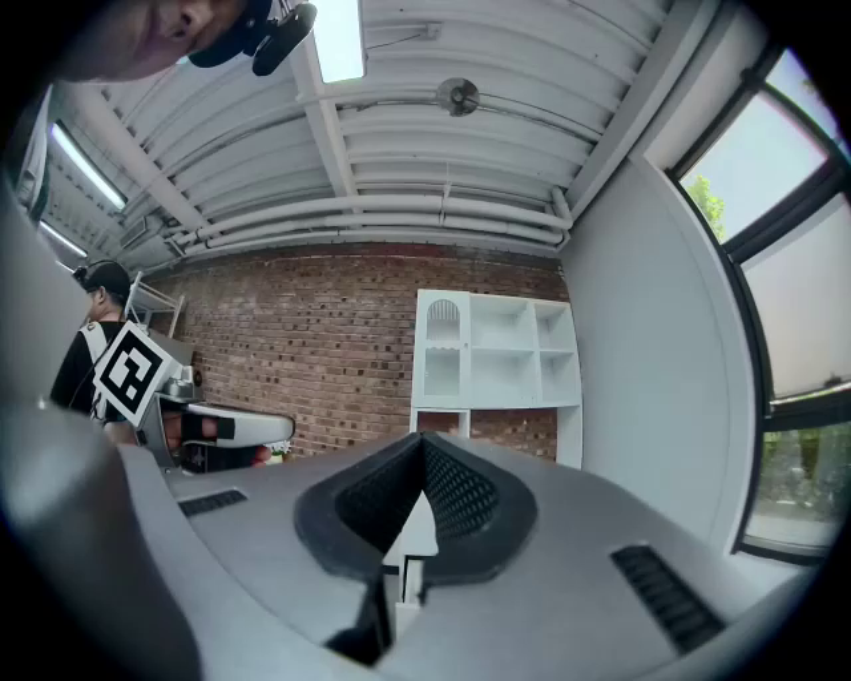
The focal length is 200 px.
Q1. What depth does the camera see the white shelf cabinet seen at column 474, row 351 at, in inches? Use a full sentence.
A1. Looking through the camera, the white shelf cabinet seen at column 474, row 351 is about 43 inches away.

